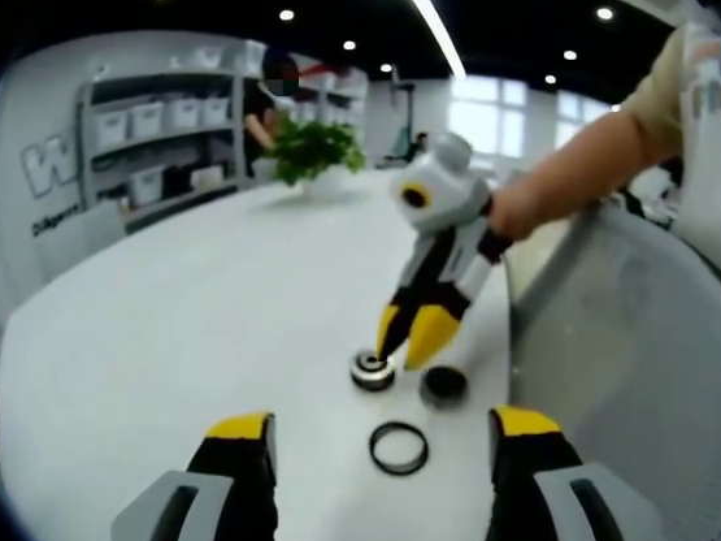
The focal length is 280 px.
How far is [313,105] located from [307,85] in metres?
0.330

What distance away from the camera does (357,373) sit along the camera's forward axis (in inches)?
9.04

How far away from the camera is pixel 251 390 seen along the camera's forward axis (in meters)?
0.231

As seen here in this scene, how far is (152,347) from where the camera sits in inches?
10.80

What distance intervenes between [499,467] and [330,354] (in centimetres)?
22.5

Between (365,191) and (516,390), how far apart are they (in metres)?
0.955

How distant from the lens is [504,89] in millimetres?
3483

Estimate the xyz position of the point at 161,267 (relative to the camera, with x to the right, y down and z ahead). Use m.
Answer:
(-0.444, -0.013, 0.501)

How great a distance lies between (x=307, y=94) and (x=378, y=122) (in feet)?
5.675

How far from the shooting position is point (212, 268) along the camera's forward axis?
18.76 inches

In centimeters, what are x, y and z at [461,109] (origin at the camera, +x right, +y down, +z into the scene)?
(167.1, -276.3, 391.0)

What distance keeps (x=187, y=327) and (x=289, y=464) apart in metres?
0.245

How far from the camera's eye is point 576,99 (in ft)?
9.706

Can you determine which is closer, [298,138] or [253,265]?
[253,265]

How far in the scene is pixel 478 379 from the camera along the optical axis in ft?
0.778

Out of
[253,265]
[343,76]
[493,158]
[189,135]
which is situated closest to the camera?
[253,265]

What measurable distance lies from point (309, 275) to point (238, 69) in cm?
269.1

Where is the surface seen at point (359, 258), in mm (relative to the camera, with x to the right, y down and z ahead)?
(-2, -22, 492)

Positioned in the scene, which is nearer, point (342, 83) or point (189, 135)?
point (189, 135)

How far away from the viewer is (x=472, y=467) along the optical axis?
0.513 ft

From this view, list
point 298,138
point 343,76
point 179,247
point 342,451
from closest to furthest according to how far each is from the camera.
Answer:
point 342,451
point 179,247
point 298,138
point 343,76

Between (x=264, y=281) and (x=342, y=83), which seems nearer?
(x=264, y=281)

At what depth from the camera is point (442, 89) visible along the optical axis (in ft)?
12.842
